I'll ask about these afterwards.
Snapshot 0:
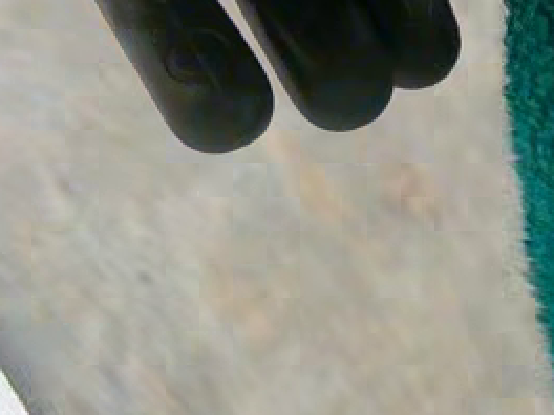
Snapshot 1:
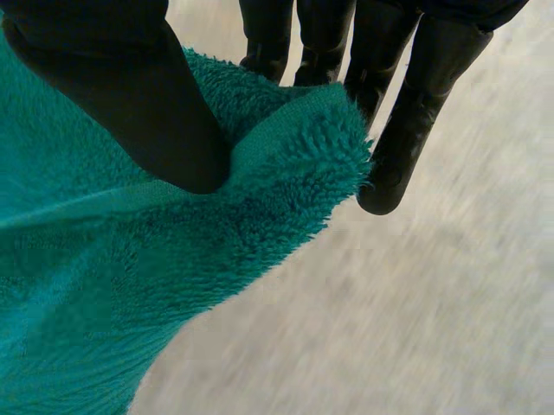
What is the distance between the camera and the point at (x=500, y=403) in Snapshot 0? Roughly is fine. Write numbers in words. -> fifty-seven centimetres
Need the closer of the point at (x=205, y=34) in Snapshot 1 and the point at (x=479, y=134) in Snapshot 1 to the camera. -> the point at (x=479, y=134) in Snapshot 1
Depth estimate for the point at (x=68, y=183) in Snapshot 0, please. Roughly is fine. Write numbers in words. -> sixty-six centimetres
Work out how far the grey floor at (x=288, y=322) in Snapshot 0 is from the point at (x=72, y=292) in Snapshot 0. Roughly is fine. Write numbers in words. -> seventeen centimetres
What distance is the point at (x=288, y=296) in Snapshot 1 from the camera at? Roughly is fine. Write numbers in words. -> fifty-seven centimetres
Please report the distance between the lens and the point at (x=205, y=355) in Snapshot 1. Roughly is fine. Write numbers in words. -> fifty-six centimetres
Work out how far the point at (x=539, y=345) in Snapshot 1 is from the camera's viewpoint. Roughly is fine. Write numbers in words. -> forty-nine centimetres
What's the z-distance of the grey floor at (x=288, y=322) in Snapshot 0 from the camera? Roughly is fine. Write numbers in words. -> sixty-one centimetres
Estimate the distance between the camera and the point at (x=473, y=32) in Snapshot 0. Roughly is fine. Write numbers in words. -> fifty-eight centimetres
